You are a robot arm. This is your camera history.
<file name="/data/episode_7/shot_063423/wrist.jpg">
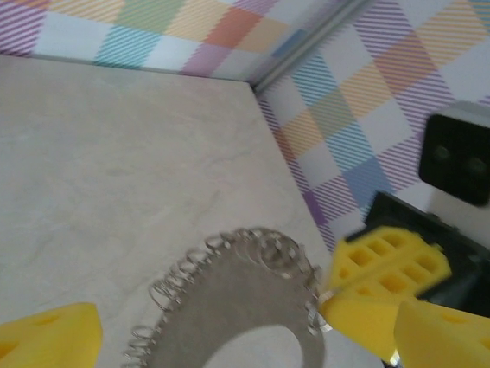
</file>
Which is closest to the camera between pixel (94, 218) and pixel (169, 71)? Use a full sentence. Of pixel (94, 218) and pixel (169, 71), nearest the camera position is pixel (94, 218).
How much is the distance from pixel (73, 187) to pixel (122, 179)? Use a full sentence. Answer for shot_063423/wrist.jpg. The actual distance between pixel (73, 187) and pixel (122, 179) is close to 68 mm.
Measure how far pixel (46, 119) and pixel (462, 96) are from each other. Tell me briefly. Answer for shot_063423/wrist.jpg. distance from pixel (46, 119) to pixel (462, 96) is roughly 677 mm
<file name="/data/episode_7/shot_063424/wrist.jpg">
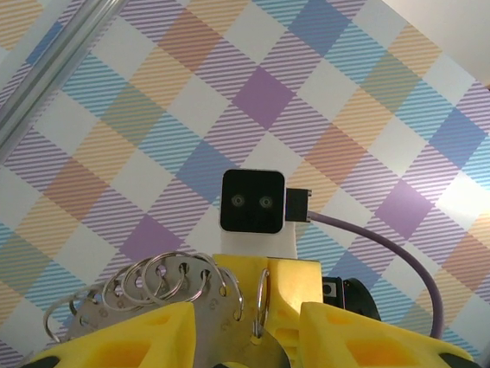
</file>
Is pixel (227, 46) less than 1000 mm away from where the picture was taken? Yes
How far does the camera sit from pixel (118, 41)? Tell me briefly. By my estimate, pixel (118, 41) is 634 mm from the camera.
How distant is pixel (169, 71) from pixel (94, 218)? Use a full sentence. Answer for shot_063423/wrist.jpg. The real-world distance between pixel (94, 218) and pixel (169, 71) is approximately 343 mm.
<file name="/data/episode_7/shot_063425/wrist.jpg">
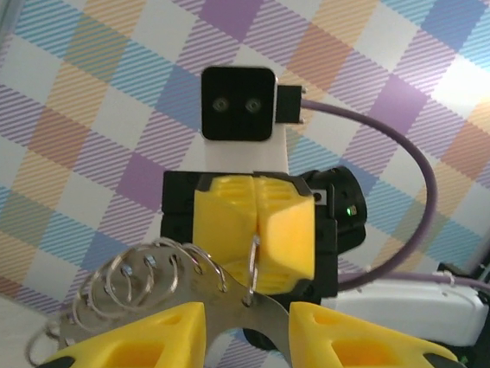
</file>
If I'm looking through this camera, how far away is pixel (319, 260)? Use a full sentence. From the viewpoint of this photo, pixel (319, 260) is 188 mm away.
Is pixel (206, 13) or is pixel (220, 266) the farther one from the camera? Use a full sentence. Checking pixel (206, 13) against pixel (220, 266), the farther from the camera turns out to be pixel (206, 13).
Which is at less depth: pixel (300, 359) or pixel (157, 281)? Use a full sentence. Between pixel (300, 359) and pixel (157, 281), the lens is nearest to pixel (300, 359).
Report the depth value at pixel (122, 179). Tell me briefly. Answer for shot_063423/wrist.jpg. In camera coordinates, pixel (122, 179) has a depth of 479 mm.
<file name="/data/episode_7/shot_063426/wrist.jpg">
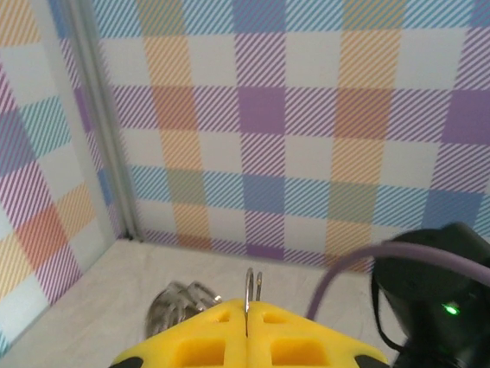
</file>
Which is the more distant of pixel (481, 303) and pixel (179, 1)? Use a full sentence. Depth comparison of pixel (481, 303) and pixel (179, 1): the farther is pixel (179, 1).
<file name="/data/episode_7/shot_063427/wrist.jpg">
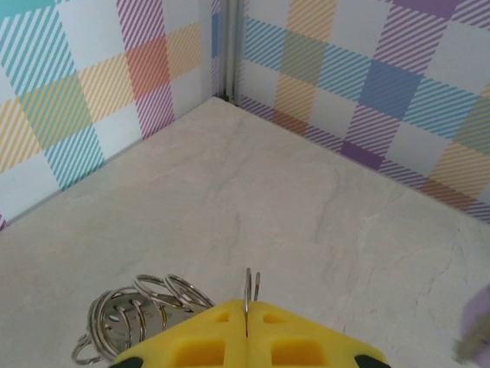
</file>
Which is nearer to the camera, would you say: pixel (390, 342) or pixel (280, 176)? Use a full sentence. Comparing pixel (390, 342) and pixel (280, 176), the smaller distance from the camera belongs to pixel (390, 342).
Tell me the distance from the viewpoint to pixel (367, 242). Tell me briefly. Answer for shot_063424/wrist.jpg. The photo places pixel (367, 242) at a depth of 658 mm.
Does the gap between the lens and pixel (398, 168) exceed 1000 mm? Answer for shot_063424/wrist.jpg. No
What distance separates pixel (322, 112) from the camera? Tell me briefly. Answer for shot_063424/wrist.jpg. The distance from the camera to pixel (322, 112) is 650 mm.
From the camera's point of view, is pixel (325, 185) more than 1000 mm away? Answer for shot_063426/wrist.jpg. No
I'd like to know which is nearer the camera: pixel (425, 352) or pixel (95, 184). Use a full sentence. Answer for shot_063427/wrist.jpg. Weighing pixel (425, 352) against pixel (95, 184) for camera distance, the nearer is pixel (425, 352).
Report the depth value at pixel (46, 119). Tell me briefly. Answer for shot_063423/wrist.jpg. By my estimate, pixel (46, 119) is 441 mm from the camera.
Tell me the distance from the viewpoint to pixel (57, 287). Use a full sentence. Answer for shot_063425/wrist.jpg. Relative to the camera, pixel (57, 287) sits at a depth of 682 mm.
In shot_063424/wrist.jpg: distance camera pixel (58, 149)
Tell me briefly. Pixel (58, 149) sits 631 mm from the camera.
